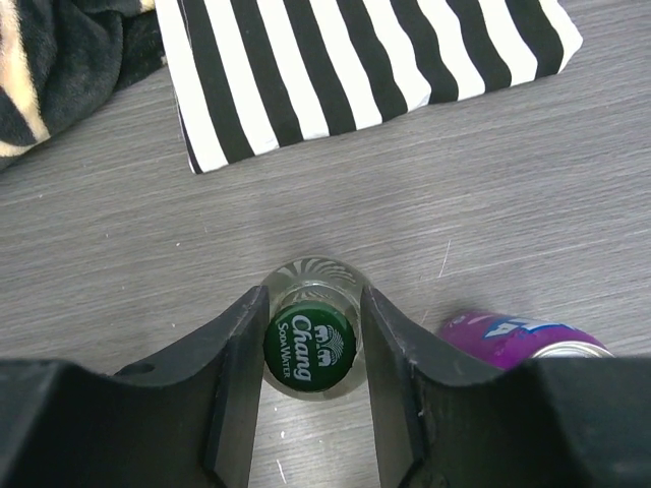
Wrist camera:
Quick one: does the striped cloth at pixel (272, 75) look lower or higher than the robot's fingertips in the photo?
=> The striped cloth at pixel (272, 75) is higher in the photo.
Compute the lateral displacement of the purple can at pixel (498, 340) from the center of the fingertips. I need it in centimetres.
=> Just about 8.6 centimetres to the right.
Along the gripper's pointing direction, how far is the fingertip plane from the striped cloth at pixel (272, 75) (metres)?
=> Roughly 0.197 metres ahead of the tips.
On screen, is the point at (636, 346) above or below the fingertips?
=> The point at (636, 346) appears below the fingertips in the camera image.
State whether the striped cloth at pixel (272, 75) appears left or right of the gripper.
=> Going by the photo, left.
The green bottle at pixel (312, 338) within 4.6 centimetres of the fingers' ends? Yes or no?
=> yes
